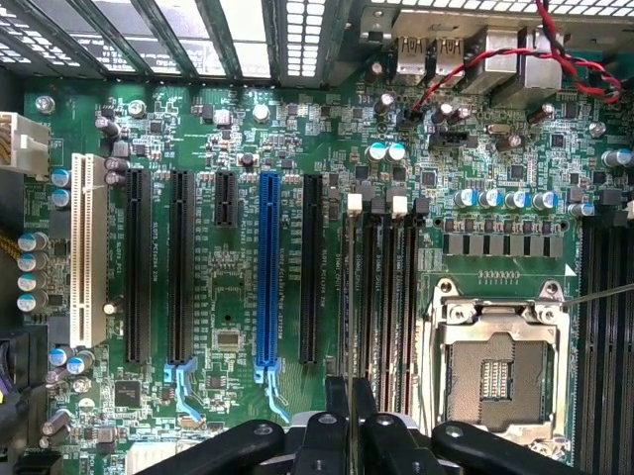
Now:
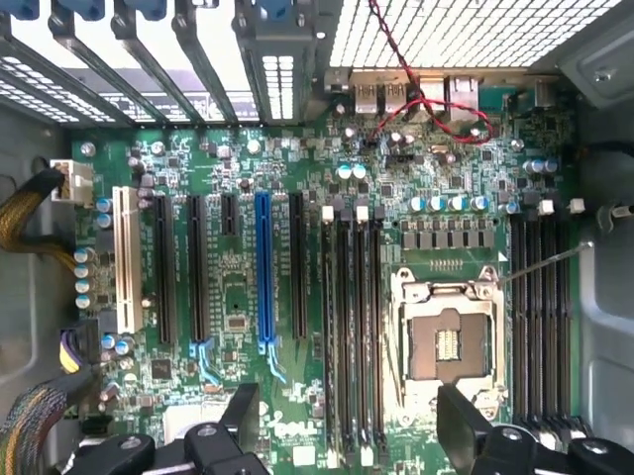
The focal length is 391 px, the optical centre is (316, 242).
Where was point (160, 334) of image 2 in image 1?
[127, 351]
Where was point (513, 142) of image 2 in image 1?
[592, 126]
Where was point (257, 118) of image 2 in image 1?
[267, 75]
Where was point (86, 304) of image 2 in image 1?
[31, 306]
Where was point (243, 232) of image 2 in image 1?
[242, 222]
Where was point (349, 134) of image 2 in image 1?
[387, 101]
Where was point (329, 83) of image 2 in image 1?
[366, 29]
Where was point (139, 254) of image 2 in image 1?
[105, 244]
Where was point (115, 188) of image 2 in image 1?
[75, 155]
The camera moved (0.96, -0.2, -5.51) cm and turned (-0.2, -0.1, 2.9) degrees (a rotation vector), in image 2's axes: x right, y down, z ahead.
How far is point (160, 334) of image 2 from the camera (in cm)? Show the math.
Match in image 1: (127, 351)
Lens distortion: small
With the camera's turn undone = (127, 351) rotated by (0.2, 0.1, -2.9) degrees = (134, 359)
Shift in x = 134 − 160 = -26 px
Pixels from centre = 134 − 316 = -182 px
Depth = (focal length × move right − pixels from centre × move ahead) / shift = (391 × 0.96 − (-182) × (-5.51)) / (-26) = (375.36 − 1002.82) / (-26) = -627.46 / (-26) = 24.1 cm
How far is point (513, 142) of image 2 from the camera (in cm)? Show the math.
Match in image 1: (592, 126)
Lens distortion: small
With the camera's turn undone = (592, 126) rotated by (0.2, 0.1, -2.9) degrees = (587, 110)
Shift in x = 587 − 513 = 74 px
Pixels from centre = 587 − 316 = 271 px
Depth = (focal length × move right − pixels from centre × move ahead) / shift = (391 × 0.96 − 271 × (-5.51)) / 74 = (375.36 − (-1493.21)) / 74 = 1868.57 / 74 = 25.3 cm
